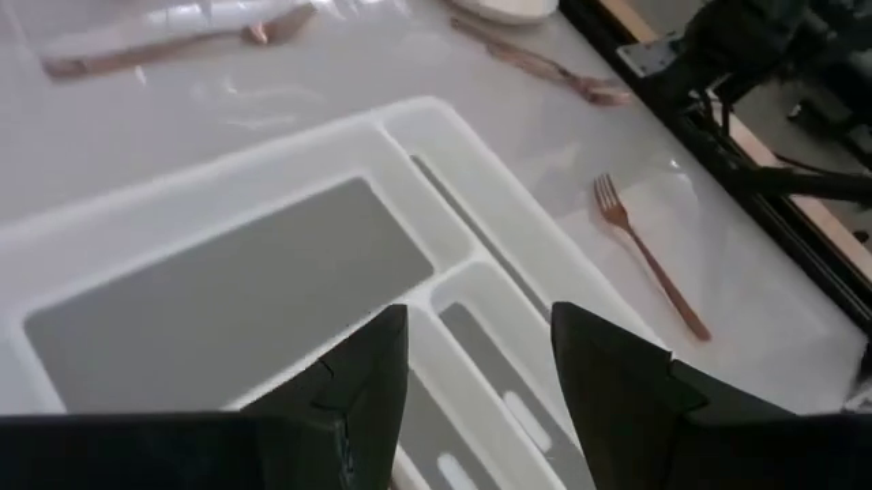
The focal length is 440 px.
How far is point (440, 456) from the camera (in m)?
0.257
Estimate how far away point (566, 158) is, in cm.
44.8
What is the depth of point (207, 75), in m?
0.335
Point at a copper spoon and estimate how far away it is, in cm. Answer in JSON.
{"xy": [274, 31], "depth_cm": 38.3}
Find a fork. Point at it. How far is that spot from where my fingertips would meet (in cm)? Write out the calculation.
Where the fingertips would meet: pixel (480, 326), depth ≈ 11.0 cm
Fork: pixel (613, 210), depth ≈ 43.3 cm
Ahead = object depth - fingertip depth = 43.3 - 11.0 = 32.3 cm
Right of the fingertips ≈ 16.1 cm
Down from the fingertips ≈ -5.7 cm
Distance = √(ahead² + right² + down²) = √(32.3² + 16.1² + (-5.7)²) = 36.5 cm
